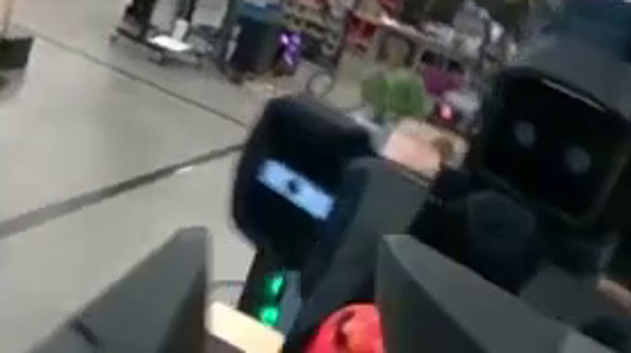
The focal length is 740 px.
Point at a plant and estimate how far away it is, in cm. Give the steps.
Pixel: (392, 89)
Edge pixels: (365, 101), (423, 90)
Size in the image = √((423 - 365)² + (101 - 90)²) = 59 px
Real size ≈ 15.1 cm
Depth = focal length × real size / size in the image = 740 × 15.1 / 59 = 189.4 cm
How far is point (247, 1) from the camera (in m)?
5.537
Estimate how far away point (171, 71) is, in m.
5.731
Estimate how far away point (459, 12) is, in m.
5.076
